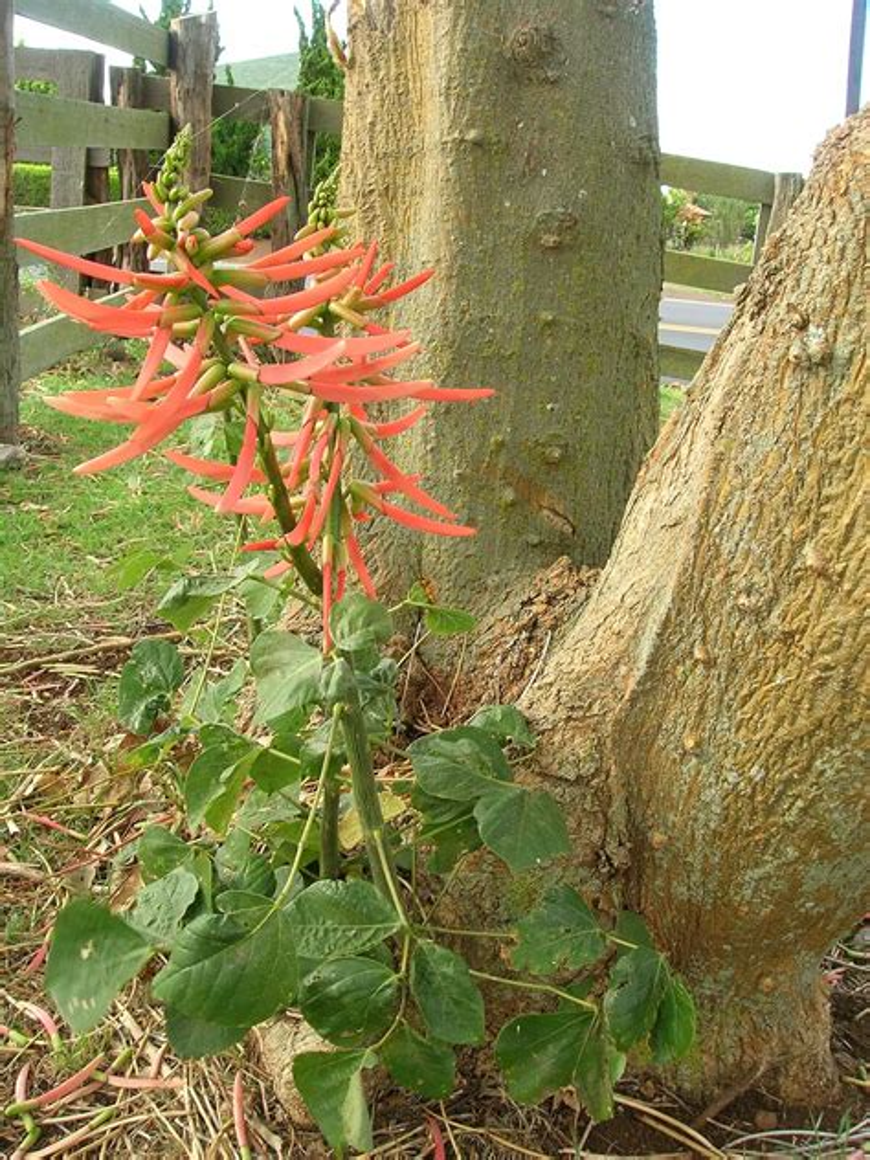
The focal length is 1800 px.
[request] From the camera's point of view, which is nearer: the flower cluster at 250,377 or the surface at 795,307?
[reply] The flower cluster at 250,377.
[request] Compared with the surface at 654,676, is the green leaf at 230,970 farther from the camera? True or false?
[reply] False.
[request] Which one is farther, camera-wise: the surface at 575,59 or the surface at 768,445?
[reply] The surface at 575,59.
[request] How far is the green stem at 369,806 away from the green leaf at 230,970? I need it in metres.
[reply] About 0.17 m.
